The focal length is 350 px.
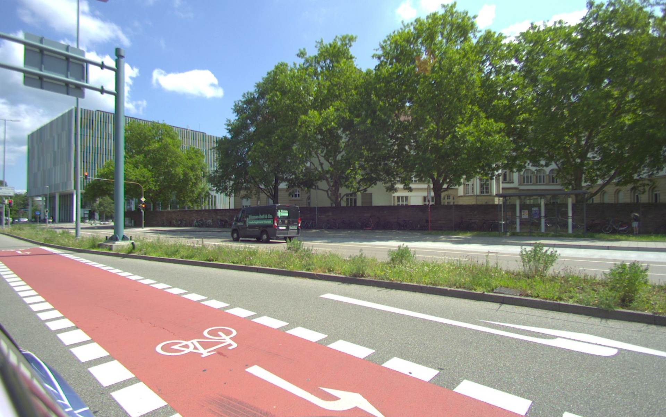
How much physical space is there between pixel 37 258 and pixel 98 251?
5.76ft

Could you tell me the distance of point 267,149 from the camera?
3107cm

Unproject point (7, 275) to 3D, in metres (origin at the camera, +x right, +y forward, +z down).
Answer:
(-7.93, 8.57, 1.63)

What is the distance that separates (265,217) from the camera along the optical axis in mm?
19875

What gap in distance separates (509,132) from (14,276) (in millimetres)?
28408

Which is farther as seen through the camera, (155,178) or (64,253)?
(155,178)

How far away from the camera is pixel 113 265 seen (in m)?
9.96

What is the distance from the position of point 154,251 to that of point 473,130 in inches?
777

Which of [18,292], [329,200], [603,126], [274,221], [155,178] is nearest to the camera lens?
[18,292]

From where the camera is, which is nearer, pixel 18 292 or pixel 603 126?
pixel 18 292

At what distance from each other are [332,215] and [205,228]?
18057mm

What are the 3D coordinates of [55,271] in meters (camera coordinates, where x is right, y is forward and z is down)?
(-7.16, 9.10, 1.65)

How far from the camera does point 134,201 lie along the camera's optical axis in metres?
45.3

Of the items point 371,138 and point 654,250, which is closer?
point 654,250

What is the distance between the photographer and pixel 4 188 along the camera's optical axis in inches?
1534

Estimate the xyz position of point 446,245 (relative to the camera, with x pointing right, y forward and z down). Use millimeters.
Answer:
(6369, 18485, 1993)

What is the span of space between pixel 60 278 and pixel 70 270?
127 cm

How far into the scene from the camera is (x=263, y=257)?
32.3 feet

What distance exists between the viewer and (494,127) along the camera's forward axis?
22386 millimetres

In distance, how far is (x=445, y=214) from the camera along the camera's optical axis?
3004cm

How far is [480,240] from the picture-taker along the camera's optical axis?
62.9 feet

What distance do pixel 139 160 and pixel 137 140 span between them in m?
4.08

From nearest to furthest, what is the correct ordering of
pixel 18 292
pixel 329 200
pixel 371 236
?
pixel 18 292
pixel 371 236
pixel 329 200
